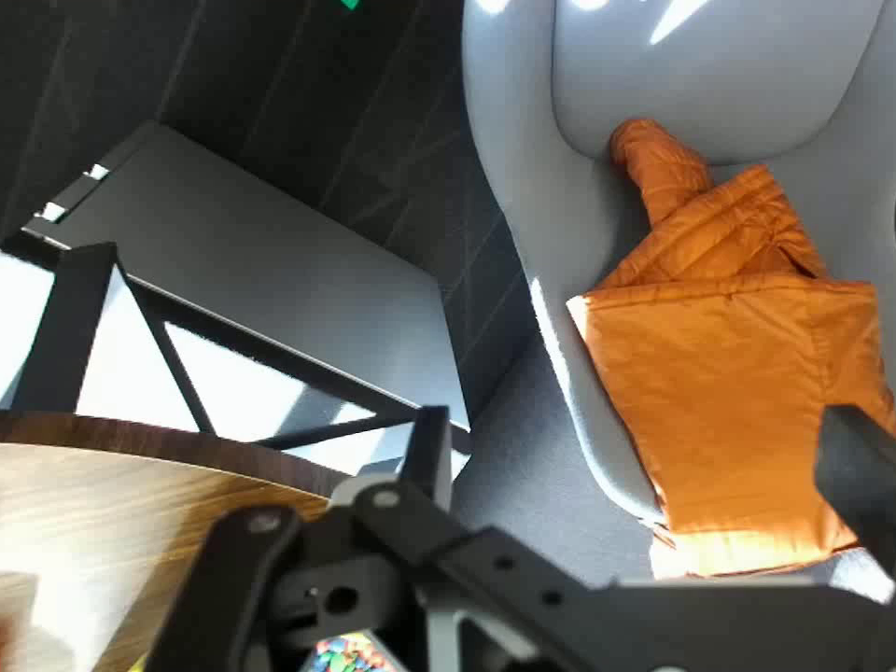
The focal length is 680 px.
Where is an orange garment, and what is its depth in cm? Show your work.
Pixel: (731, 339)
Opposite edges: (651, 121), (823, 558)
Size in the image = sqrt((823 - 651)^2 + (558 - 121)^2) = 470 px
True size: about 56.3 cm
Distance = focal length * true size / size in the image = 680 * 56.3 / 470 = 81.5 cm
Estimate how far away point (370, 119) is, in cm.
123.6
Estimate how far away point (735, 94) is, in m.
0.90
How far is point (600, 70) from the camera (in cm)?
86.4
